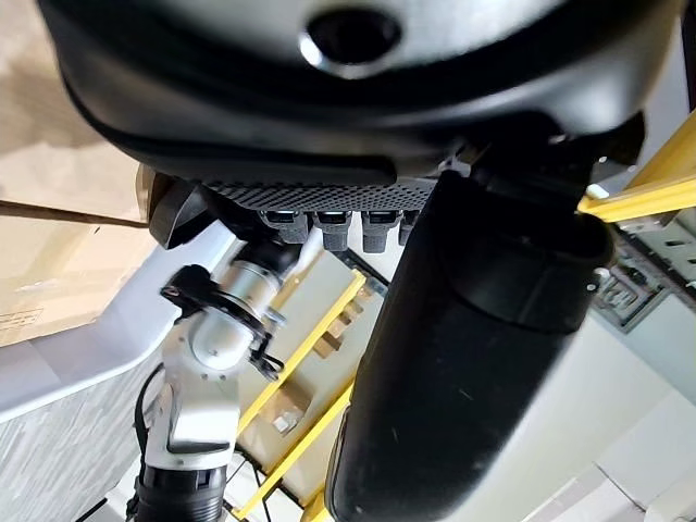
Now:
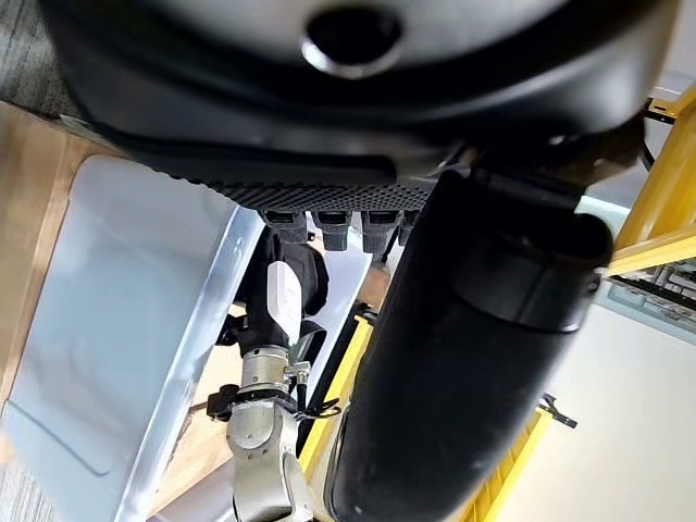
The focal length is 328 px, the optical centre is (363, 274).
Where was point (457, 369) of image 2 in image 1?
on the gripper
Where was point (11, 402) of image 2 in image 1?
out of view
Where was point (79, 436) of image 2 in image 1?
out of view
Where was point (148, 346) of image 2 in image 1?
out of view
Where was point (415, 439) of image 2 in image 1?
on the gripper
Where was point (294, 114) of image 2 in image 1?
on the gripper
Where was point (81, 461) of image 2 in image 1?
out of view
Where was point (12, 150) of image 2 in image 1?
out of view
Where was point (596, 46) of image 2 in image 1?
on the gripper
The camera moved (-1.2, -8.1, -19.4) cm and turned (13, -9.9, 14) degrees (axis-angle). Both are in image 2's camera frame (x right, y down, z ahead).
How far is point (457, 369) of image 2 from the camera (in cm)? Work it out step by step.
In image 1: it moves with the camera, so can't triangulate
Depth ≈ 7.3 cm
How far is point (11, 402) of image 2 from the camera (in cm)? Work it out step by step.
In image 1: out of view, so can't triangulate
Depth ≈ 46.4 cm
